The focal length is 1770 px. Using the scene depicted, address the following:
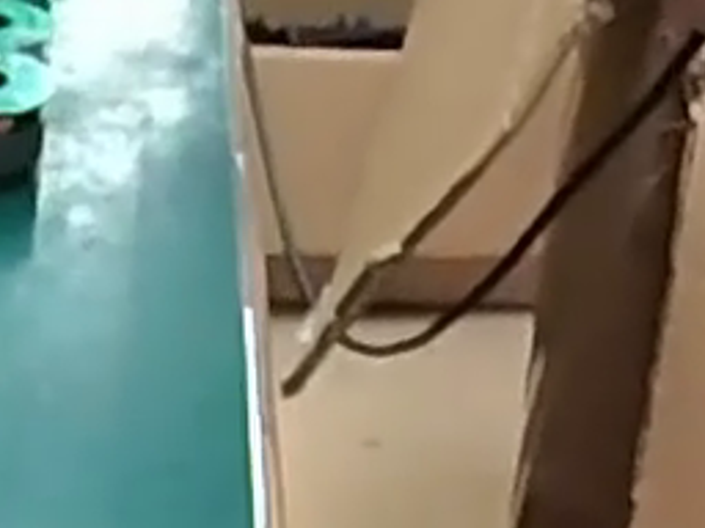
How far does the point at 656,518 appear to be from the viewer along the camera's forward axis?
0.594 m

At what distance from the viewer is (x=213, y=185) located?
395 millimetres

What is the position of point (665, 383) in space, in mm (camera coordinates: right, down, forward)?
(94, 36, 577)

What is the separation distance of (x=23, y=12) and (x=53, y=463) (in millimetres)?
139

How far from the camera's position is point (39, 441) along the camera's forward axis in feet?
1.029

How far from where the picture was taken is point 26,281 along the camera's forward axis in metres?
0.356

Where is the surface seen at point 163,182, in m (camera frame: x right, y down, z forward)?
(-0.042, -0.018, 0.393)

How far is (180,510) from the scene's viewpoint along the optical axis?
0.984 ft

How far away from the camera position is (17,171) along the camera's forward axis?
0.381 metres

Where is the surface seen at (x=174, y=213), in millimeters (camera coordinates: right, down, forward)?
(-38, -11, 385)

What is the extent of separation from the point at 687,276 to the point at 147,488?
29.0 cm

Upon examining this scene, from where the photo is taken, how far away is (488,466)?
152.8cm

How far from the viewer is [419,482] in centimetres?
151.7

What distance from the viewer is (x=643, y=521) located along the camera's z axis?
595 millimetres
